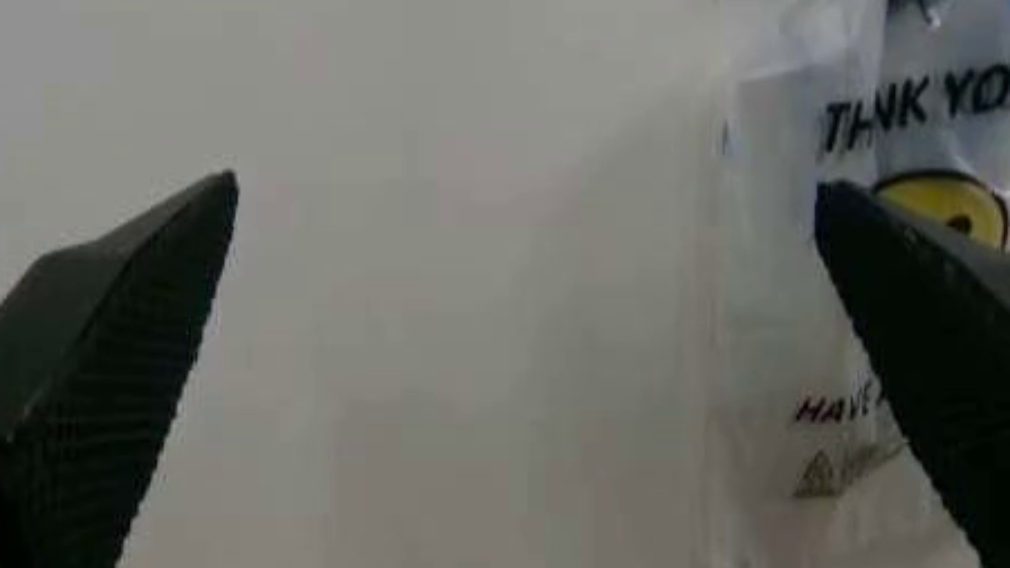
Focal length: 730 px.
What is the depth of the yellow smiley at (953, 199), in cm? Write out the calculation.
True size ≈ 8.0 cm
Edge pixels: (900, 175), (1006, 223)
Size in the image = √((1006 − 900)² + (223 − 175)²) = 116 px
Depth = focal length × true size / size in the image = 730 × 8.0 / 116 = 50.3 cm
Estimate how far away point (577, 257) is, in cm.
49.8
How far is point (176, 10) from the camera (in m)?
0.43
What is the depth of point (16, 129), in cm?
43.3
